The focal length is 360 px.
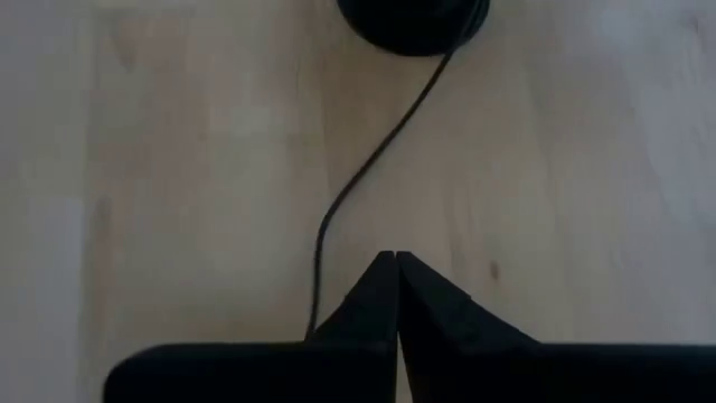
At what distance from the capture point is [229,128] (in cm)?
13.4

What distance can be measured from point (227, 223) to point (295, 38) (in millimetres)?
77

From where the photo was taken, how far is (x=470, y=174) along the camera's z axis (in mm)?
137

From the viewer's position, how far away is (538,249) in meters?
0.13

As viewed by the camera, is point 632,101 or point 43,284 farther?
point 632,101

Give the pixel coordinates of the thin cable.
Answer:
(373, 158)

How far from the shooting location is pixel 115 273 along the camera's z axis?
121 millimetres

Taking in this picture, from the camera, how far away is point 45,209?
0.12m

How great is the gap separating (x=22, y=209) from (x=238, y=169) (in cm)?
7.3

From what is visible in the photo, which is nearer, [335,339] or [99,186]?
[335,339]

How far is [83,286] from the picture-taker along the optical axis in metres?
0.12

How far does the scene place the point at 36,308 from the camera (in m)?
0.12

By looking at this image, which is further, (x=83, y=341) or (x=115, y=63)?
(x=115, y=63)

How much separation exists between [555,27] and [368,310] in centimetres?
15.1

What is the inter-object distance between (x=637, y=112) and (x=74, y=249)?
218 millimetres

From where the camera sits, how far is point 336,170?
0.440 ft

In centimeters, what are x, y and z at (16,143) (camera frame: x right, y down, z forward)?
(-12.2, -2.1, 12.7)

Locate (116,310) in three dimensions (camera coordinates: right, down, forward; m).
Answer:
(-0.080, 0.035, 0.119)
